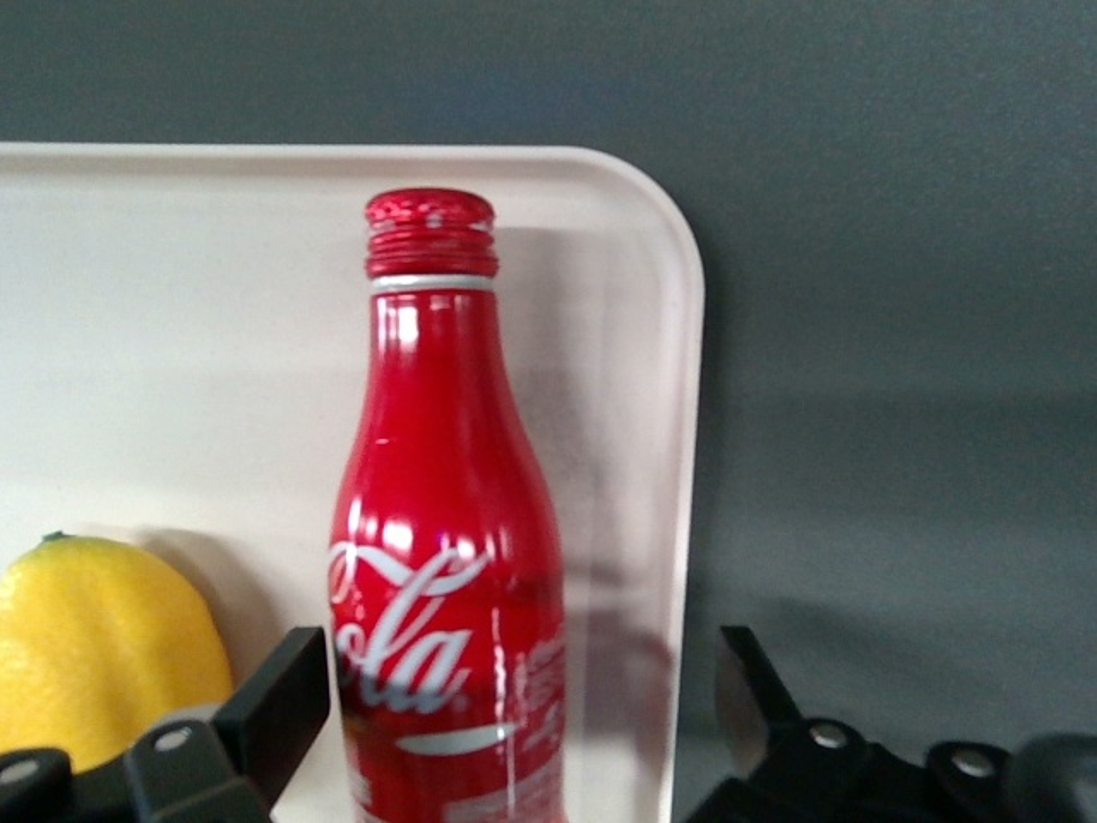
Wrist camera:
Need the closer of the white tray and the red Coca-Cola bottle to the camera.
the red Coca-Cola bottle

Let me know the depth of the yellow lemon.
approximately 0.148 meters

